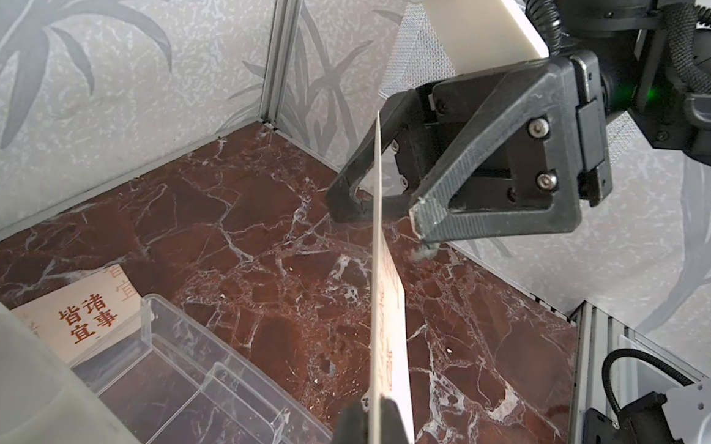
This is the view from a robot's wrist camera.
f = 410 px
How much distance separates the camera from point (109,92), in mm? about 577 mm
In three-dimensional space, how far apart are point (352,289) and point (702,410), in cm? about 41.0 cm
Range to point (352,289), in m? about 0.622 m
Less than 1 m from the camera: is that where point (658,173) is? yes
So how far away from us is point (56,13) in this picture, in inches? about 18.4 in
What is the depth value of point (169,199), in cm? about 63.7 cm
